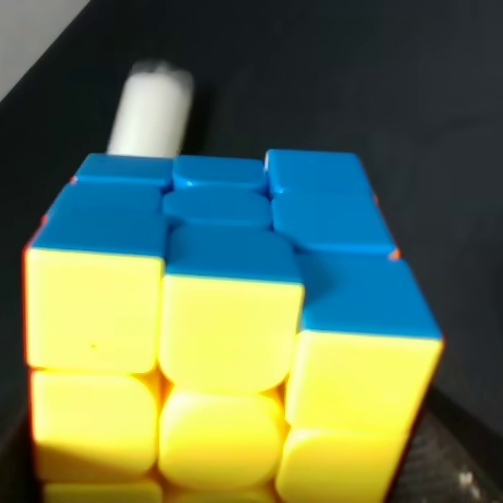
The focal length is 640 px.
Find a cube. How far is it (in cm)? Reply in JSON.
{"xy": [93, 419], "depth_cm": 8.8}
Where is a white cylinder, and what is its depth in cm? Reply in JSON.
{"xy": [154, 107], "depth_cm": 44.8}
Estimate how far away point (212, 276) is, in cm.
7.8
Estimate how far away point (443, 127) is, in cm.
41.9
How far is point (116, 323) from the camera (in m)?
0.081
